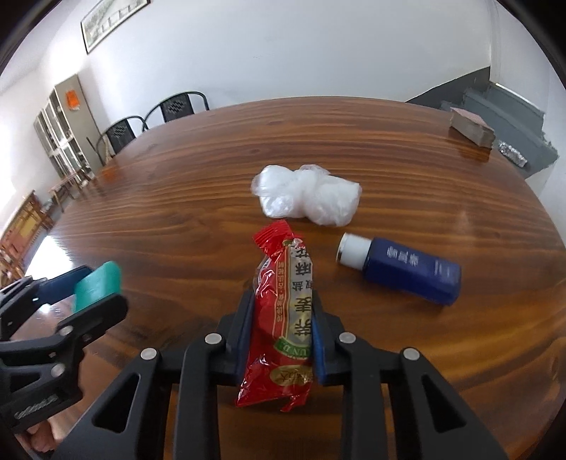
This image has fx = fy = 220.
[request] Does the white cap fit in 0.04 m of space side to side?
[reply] Yes
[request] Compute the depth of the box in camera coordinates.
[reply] Roughly 0.103 m
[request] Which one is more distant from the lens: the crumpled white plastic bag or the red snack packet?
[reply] The crumpled white plastic bag
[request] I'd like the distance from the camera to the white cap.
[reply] Roughly 0.131 m
